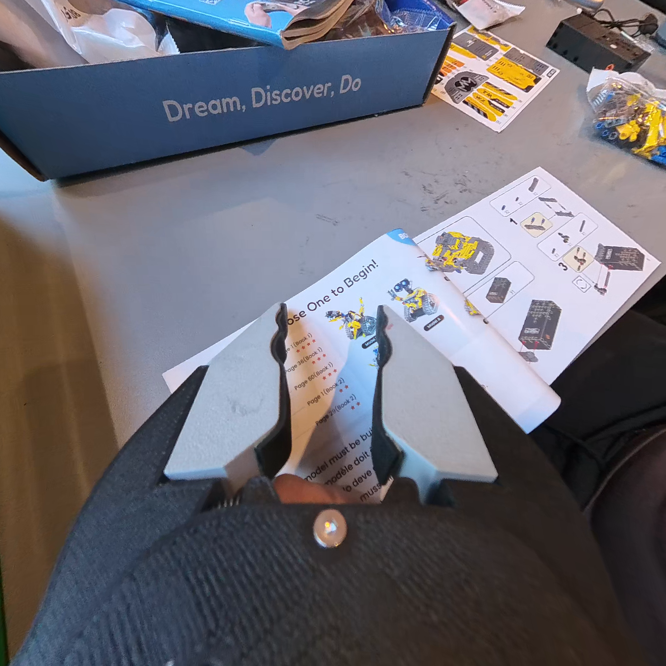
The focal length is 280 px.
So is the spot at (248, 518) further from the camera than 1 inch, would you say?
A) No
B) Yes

B

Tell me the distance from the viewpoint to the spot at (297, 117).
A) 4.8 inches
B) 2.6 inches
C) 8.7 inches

C

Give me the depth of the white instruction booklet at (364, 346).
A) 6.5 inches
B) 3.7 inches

A

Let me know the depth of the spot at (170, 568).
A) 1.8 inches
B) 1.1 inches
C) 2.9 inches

A

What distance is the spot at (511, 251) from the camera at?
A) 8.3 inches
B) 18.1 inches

A

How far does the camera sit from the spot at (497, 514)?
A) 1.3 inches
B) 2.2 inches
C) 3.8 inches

B

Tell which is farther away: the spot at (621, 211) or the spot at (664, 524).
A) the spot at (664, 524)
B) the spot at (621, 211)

B

